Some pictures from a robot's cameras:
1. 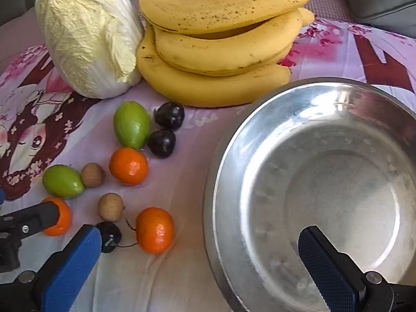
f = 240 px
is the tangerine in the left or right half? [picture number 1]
left
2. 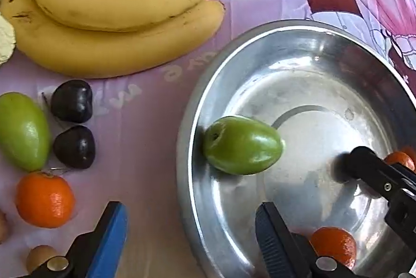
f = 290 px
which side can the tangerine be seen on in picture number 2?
left
